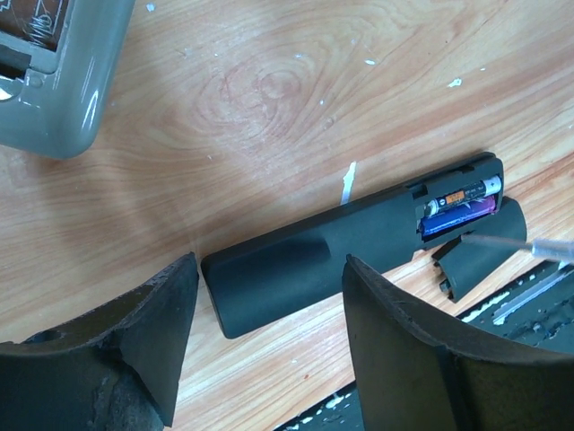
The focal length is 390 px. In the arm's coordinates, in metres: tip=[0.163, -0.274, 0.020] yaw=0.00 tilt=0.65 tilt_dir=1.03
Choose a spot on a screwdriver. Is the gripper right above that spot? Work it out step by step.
Screwdriver: at (560, 250)
Going straight down, the gripper lands at: (265, 260)
Error right in the image ≈ 0.089 m
Error up in the image ≈ 0.013 m
Image right, in the arm's axes = (cos(yaw), sin(yaw)) = (cos(0.00), sin(0.00)) = (1.000, 0.000)
Image up, in the arm's axes = (-sin(yaw), cos(yaw)) = (0.000, 1.000)
Move = error right × image right + error up × image up = 0.089 × (1.000, 0.000) + 0.013 × (0.000, 1.000) = (0.089, 0.013) m
Target = tip + move = (0.163, -0.274) + (0.089, 0.013) = (0.252, -0.261) m
Length of the move = √(0.089² + 0.013²) = 0.090 m
Lined up (within 0.02 m)? 0.090 ≥ 0.02, so no
